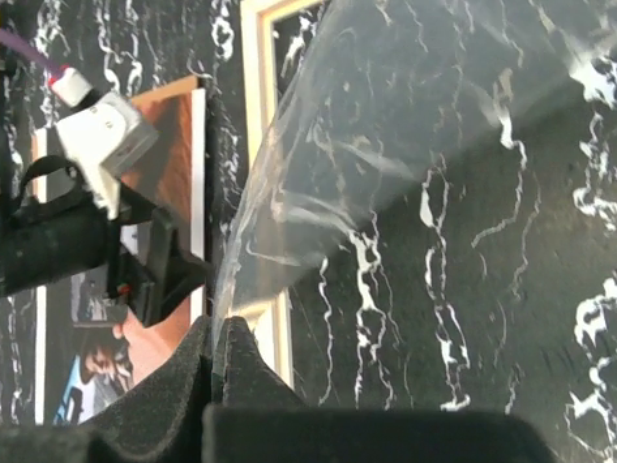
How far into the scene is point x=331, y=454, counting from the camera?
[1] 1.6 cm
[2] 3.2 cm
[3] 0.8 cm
2
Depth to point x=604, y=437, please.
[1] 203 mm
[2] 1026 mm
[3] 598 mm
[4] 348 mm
4
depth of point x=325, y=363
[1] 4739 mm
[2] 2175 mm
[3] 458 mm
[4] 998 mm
3
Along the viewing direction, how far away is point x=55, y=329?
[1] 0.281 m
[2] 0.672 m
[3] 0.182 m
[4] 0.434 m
2
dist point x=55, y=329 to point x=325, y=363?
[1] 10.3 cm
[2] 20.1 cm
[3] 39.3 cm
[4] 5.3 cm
3
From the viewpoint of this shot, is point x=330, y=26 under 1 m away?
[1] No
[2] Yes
2
